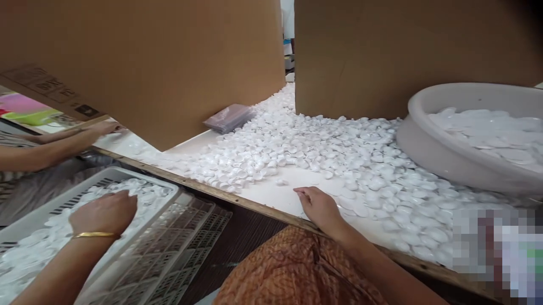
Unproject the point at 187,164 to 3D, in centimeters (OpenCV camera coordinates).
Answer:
(-29.6, 6.4, 48.1)

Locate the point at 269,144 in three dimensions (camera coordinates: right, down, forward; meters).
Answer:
(-0.004, -0.032, 0.471)

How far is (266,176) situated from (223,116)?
396mm

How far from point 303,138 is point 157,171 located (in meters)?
0.534

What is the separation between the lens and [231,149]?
0.507m

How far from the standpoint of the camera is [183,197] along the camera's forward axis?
0.527 m

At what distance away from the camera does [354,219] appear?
1.016ft

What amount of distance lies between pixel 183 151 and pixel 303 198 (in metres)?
0.499

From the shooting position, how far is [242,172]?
419mm

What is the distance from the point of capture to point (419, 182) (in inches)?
13.30

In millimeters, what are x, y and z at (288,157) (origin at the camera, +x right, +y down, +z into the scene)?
(59, 30, 449)

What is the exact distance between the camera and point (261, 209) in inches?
12.70

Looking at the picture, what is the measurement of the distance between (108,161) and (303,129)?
3.681 ft

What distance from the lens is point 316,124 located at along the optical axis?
0.561 m

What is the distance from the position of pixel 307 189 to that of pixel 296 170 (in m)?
0.121

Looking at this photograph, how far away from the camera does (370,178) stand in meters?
0.367

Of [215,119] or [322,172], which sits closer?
[322,172]

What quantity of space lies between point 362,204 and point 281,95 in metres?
0.854

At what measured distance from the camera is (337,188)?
1.212 feet
